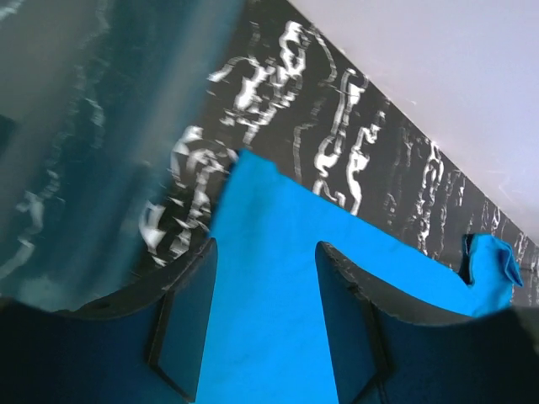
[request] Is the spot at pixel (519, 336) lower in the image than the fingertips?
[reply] yes
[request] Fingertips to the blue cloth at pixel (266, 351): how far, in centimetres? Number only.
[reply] 12.1
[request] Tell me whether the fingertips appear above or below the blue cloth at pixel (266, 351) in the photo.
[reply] above
